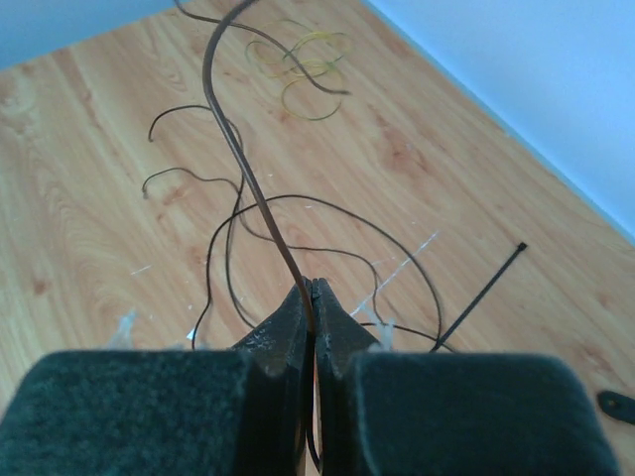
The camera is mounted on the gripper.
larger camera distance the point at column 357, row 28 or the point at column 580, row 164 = The point at column 357, row 28.
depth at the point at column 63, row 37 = 59 cm.
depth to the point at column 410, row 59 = 58 cm.
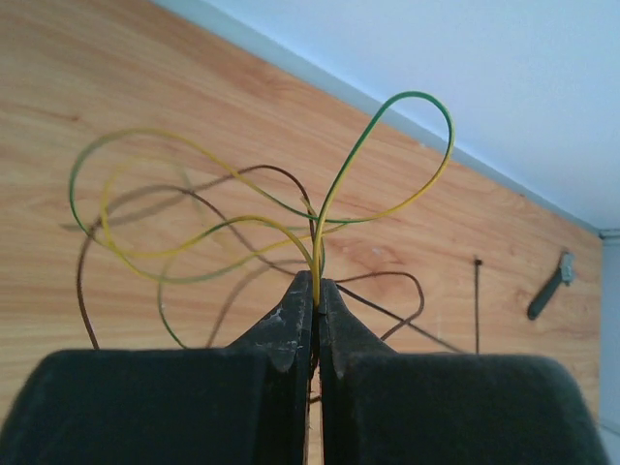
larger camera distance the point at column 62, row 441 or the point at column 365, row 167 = The point at column 365, row 167.
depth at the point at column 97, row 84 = 23 cm.
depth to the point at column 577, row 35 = 28 cm.
